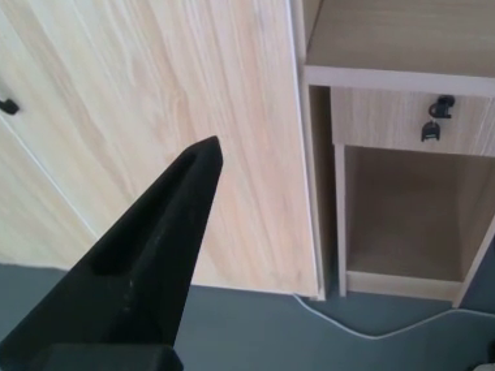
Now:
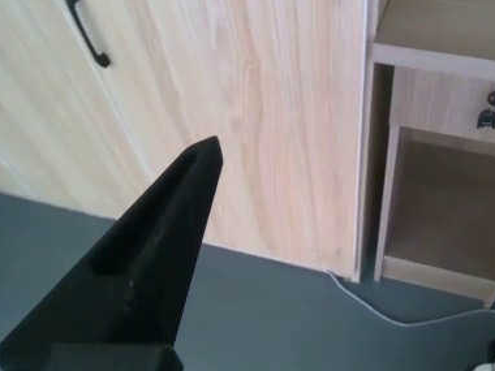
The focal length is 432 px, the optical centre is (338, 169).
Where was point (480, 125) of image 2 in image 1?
[424, 138]
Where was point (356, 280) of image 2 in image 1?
[321, 298]
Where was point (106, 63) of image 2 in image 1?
[13, 110]
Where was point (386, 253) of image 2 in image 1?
[348, 268]
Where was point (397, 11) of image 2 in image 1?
[327, 27]
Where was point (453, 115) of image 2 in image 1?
[397, 130]
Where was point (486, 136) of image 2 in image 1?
[432, 147]
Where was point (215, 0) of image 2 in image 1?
[126, 34]
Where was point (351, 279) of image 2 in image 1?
[316, 298]
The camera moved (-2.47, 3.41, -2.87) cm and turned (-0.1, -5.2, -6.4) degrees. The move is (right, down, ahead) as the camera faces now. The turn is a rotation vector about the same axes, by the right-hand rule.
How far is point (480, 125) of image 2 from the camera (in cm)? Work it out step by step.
Same point in image 1: (424, 138)
Lens distortion: small
With the camera's turn undone = (424, 138) rotated by (0.1, 5.2, 6.4) degrees = (469, 149)
Parallax in y = 149 - 125 = 24 px
Pixels from centre = 149 - 169 = -20 px
Depth = (focal length * move down - pixels from centre * move ahead) / parallax = (432 * 3.41 - (-20) * (-2.87)) / 24 = (1473.12 - 57.4) / 24 = 1415.72 / 24 = 59.0 cm
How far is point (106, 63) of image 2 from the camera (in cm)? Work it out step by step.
Same point in image 1: (13, 110)
Lens distortion: small
With the camera's turn undone = (13, 110) rotated by (0.1, 5.2, 6.4) degrees = (78, 81)
Parallax in x = 78 - 106 = -28 px
Pixels from centre = 78 - 338 = -260 px
Depth = (focal length * move right - pixels from centre * move ahead) / parallax = (432 * (-2.47) - (-260) * (-2.87)) / (-28) = (-1067.04 - 746.2) / (-28) = -1813.24 / (-28) = 64.8 cm
